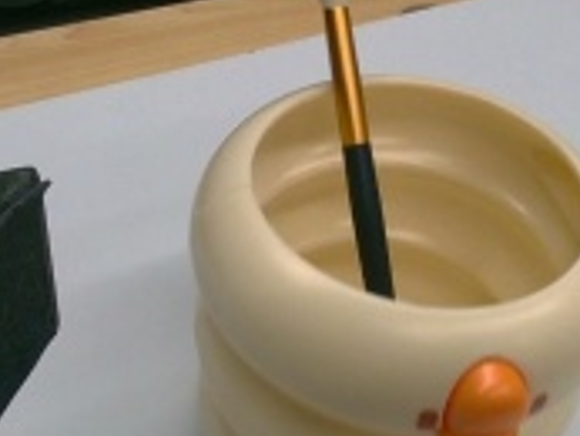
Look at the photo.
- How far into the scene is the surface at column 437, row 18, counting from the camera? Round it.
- About 43 cm
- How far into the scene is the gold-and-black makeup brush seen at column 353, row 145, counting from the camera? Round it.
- About 17 cm
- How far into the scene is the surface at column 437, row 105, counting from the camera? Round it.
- About 20 cm
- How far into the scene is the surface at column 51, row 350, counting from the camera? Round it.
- About 24 cm
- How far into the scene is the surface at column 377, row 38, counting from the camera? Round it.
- About 40 cm
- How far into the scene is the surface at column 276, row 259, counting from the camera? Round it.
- About 14 cm
